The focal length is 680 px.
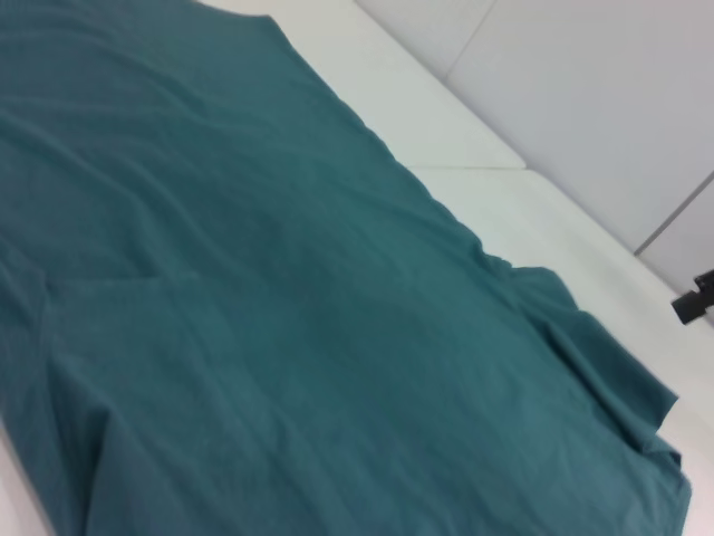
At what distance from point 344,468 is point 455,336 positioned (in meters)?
0.179

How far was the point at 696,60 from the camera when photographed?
792mm

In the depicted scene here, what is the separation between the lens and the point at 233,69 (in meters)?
0.661

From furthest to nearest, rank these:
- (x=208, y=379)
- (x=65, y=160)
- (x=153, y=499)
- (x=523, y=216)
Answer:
(x=523, y=216) > (x=65, y=160) > (x=208, y=379) > (x=153, y=499)

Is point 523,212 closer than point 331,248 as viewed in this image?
No

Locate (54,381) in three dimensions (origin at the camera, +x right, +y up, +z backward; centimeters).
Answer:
(-12.9, -4.8, -29.9)

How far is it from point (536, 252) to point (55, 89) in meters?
0.473

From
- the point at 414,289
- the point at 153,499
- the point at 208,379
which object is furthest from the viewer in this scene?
the point at 414,289

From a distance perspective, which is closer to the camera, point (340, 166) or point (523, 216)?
point (340, 166)

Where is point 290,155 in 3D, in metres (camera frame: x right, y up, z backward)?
(-0.051, 0.100, -0.587)

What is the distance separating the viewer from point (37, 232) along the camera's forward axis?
36.7 cm

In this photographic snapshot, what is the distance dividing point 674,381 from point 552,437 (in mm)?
241

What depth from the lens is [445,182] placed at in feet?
2.391

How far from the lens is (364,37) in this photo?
3.253 feet

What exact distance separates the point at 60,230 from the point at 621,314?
550 mm

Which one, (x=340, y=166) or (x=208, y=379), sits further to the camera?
(x=340, y=166)

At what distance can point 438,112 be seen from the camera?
904mm

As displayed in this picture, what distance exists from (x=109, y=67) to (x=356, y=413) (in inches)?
13.67

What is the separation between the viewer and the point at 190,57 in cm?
63.1

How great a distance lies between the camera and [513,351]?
0.526m

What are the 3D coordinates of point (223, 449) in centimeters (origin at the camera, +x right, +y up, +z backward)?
(-5.9, -8.4, -32.2)

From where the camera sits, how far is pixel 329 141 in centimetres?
64.8

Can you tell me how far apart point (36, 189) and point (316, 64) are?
0.471 meters
